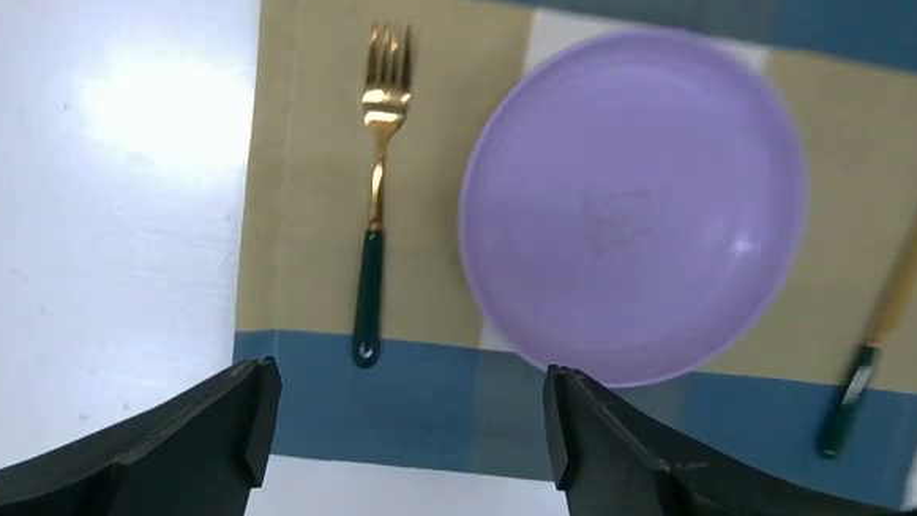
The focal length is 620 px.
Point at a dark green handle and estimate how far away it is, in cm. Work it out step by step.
Pixel: (371, 272)
Endpoints: (365, 368), (370, 229)
Size in pixels = √((370 - 365)² + (368 - 229)²) = 139 px
Actual size ≈ 8.3 cm
Distance = focal length · actual size / size in pixels = 620 · 8.3 / 139 = 37.0 cm
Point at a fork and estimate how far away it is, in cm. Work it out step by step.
Pixel: (389, 59)
Endpoints: (354, 360), (395, 25)
Size in pixels = √((395 - 354)² + (360 - 25)²) = 337 px
Actual size ≈ 18.9 cm
Distance = focal length · actual size / size in pixels = 620 · 18.9 / 337 = 34.8 cm
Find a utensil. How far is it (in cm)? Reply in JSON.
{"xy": [840, 420], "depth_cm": 41.1}
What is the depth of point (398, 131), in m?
0.342
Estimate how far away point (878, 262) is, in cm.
38.8
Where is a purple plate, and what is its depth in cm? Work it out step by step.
Pixel: (633, 193)
Endpoints: (503, 336), (760, 79)
Size in pixels = √((760 - 503)² + (336 - 79)²) = 363 px
Actual size ≈ 19.7 cm
Distance = focal length · actual size / size in pixels = 620 · 19.7 / 363 = 33.6 cm
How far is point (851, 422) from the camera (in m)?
0.412
